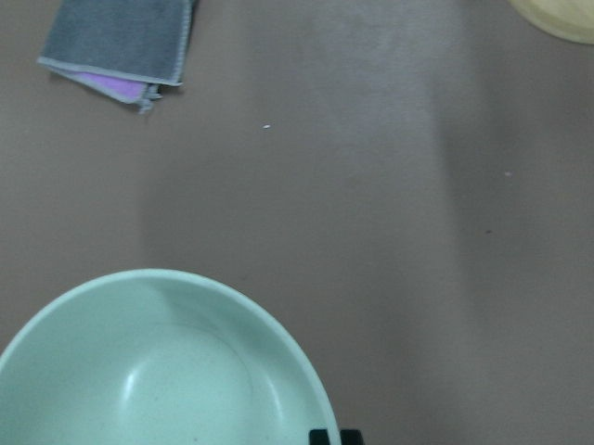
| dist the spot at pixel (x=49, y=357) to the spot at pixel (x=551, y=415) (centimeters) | 30 |
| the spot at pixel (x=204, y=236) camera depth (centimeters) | 34 |
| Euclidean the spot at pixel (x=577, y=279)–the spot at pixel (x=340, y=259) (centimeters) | 16 |
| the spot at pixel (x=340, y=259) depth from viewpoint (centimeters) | 32 |
